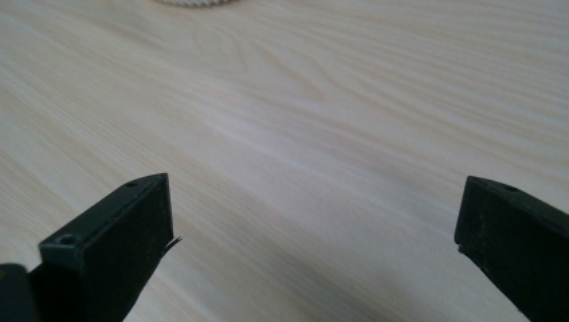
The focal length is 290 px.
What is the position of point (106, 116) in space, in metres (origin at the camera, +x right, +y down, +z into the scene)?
(-0.115, -0.030, 0.188)

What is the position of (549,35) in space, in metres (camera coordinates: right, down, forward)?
(0.170, -0.081, 0.186)

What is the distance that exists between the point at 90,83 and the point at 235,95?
0.11 m

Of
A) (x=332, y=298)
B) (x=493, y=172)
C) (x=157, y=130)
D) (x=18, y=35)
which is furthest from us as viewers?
(x=18, y=35)

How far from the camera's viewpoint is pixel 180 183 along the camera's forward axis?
160 mm

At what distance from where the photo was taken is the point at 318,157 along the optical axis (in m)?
0.16

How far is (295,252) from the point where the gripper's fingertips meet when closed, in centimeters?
4.3

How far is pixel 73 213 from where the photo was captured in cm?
15.6

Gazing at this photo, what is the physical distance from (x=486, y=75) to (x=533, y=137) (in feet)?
0.15

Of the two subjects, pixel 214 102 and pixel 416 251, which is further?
pixel 214 102

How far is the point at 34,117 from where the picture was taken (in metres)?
0.19

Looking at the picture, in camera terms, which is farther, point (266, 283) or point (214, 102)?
point (214, 102)

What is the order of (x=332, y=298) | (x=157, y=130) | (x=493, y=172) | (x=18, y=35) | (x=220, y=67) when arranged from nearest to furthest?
1. (x=332, y=298)
2. (x=493, y=172)
3. (x=157, y=130)
4. (x=220, y=67)
5. (x=18, y=35)

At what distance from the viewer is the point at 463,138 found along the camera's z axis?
0.514 feet

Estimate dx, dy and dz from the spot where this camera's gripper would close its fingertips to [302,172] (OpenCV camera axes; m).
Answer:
(0.001, -0.003, 0.044)

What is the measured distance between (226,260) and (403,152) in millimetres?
107

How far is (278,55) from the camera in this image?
0.654 feet

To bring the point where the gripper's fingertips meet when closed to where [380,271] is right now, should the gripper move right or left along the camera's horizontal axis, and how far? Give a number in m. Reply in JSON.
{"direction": "right", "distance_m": 0.034}

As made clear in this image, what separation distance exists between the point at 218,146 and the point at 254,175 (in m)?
0.03

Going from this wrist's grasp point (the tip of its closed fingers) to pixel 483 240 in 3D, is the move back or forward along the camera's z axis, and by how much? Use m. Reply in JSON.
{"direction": "back", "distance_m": 0.032}

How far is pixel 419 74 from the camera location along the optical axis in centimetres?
18.0

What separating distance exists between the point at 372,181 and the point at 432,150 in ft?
0.12

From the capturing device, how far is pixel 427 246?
0.436 ft

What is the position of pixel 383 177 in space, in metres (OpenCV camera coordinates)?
(0.052, 0.008, 0.150)

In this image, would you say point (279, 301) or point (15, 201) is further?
point (15, 201)

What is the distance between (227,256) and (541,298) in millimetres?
113

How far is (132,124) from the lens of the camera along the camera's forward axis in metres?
0.18
